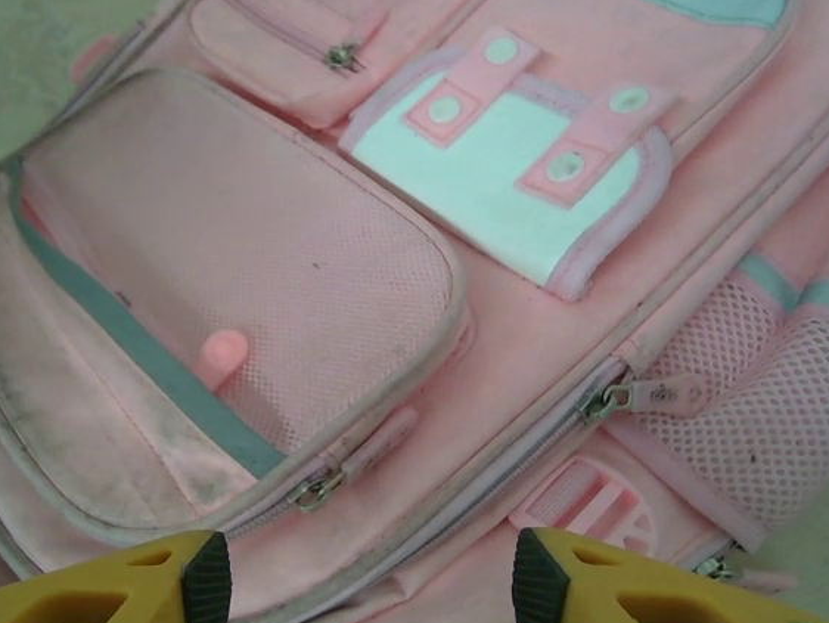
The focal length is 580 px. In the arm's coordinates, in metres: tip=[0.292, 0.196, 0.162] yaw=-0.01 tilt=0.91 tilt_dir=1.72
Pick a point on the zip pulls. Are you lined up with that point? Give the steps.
Zip pulls: at (320, 487)
Spot straight below the gripper: (431, 580)
Gap right in the picture ~ -0.027 m
Gap up in the picture ~ 0.023 m
Picture right, in the arm's axes = (cos(yaw), sin(yaw)) = (cos(-0.01), sin(-0.01)) = (1.000, -0.010)
Picture up, in the arm's axes = (-sin(yaw), cos(yaw)) = (0.010, 1.000)
Move = gap right * picture right + gap up * picture up = -0.027 * (1.000, -0.010) + 0.023 * (0.010, 1.000) = (-0.027, 0.023) m
New position = tip + move = (0.292, 0.196) + (-0.027, 0.023) = (0.265, 0.219) m
Distance to move = sqrt((-0.027)**2 + 0.023**2) = 0.035 m
Lined up (within 0.02 m)? 0.035 >= 0.02, so no
